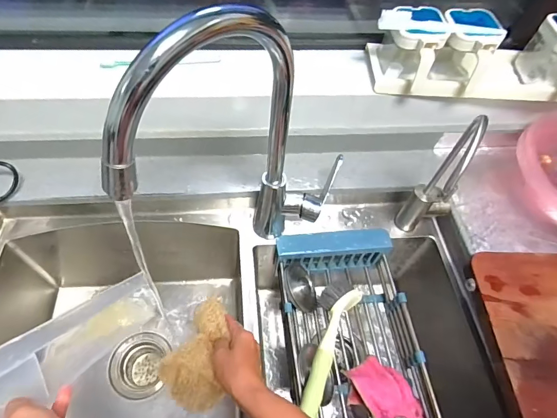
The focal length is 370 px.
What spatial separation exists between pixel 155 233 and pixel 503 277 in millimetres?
562

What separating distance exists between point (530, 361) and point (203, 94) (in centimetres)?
57.2

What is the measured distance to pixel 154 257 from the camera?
0.695m

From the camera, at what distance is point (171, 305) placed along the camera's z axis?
0.709 m

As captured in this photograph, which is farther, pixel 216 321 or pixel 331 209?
pixel 331 209

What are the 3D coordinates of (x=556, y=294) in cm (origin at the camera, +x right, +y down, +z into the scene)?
(38.5, 11.8, 52.6)

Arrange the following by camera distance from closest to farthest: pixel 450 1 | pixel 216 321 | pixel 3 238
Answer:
1. pixel 216 321
2. pixel 3 238
3. pixel 450 1

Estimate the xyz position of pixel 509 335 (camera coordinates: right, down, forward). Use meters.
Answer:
(0.296, 0.162, 0.484)

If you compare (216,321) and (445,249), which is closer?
(216,321)

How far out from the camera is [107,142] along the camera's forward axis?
0.268 m

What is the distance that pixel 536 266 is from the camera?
54.4 centimetres

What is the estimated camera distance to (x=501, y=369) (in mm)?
475

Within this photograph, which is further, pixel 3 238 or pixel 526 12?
pixel 526 12

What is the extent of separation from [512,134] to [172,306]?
72.0 centimetres

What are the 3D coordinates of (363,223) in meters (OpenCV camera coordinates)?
(0.150, 0.025, 0.658)

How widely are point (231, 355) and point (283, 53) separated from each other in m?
0.343

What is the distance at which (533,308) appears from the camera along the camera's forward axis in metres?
0.509

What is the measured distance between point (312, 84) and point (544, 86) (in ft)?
1.210

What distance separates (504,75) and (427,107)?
0.145m

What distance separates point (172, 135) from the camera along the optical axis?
0.631 meters

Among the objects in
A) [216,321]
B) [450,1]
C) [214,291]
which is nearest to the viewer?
[216,321]

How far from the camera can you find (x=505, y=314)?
0.500m

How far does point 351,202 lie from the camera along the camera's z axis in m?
0.678
